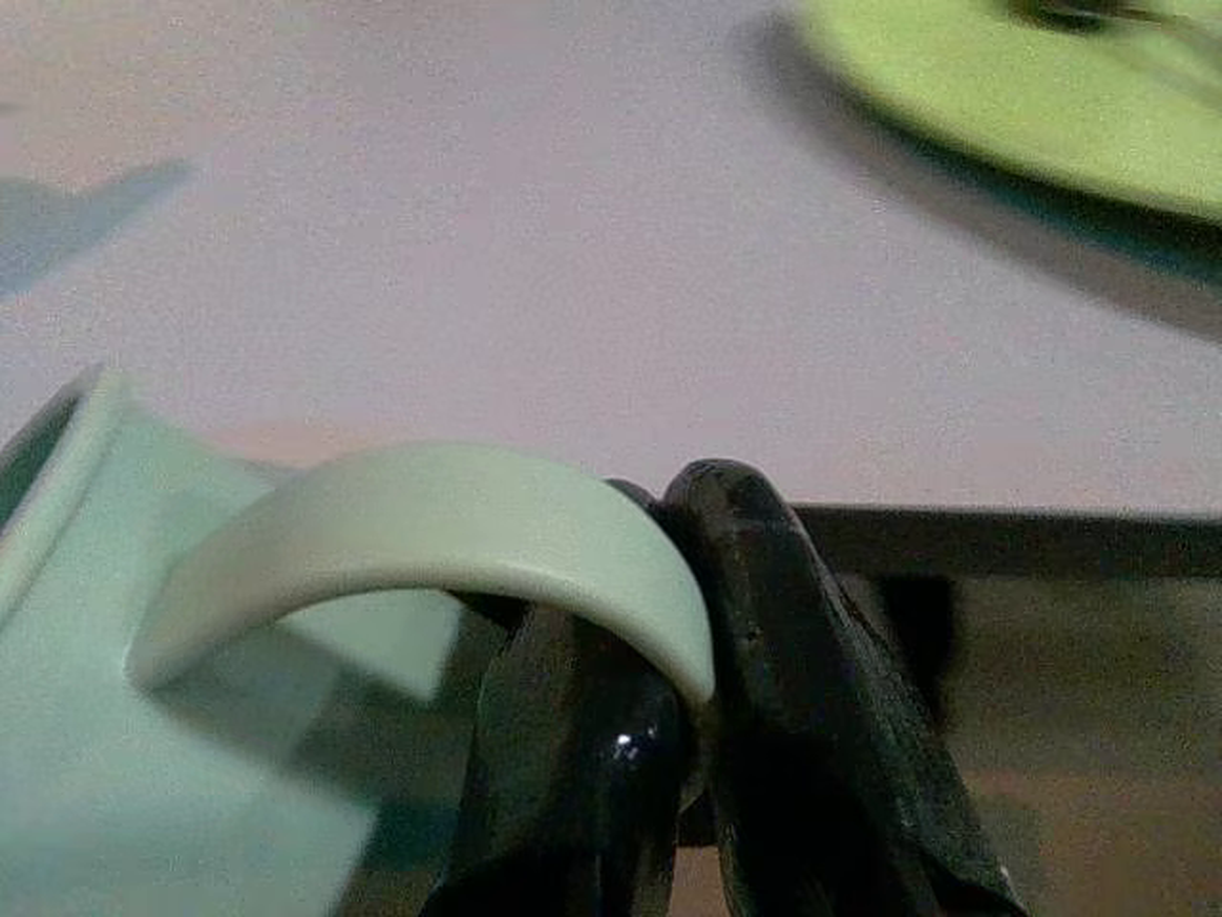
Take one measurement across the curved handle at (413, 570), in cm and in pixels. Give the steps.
Real size ≈ 4.7 cm
Endpoints: (180, 562), (695, 581)
Size in pixels = sqrt((695 - 180)^2 + (581 - 562)^2) = 515 px
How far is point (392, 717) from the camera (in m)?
0.082
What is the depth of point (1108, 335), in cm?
13.7
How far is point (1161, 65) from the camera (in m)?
0.212
